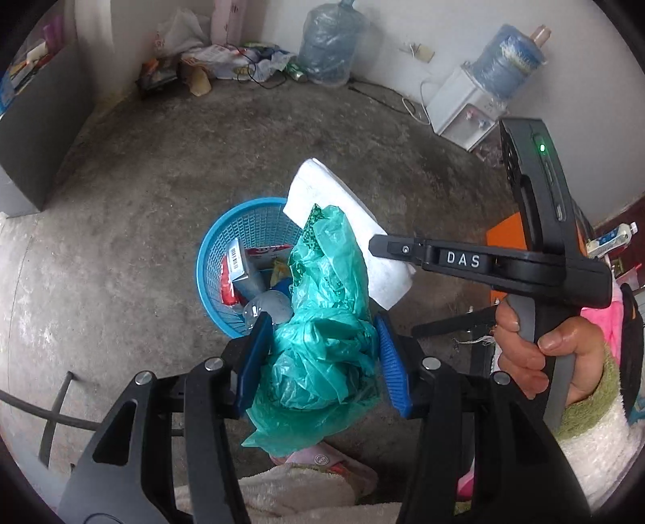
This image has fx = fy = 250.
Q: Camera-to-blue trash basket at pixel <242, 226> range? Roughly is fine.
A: 431mm
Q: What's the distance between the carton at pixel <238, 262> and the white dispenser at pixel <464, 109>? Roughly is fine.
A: 1201mm
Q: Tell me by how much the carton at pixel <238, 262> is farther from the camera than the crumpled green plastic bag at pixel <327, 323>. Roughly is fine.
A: 271mm
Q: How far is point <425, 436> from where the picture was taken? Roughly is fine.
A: 46mm
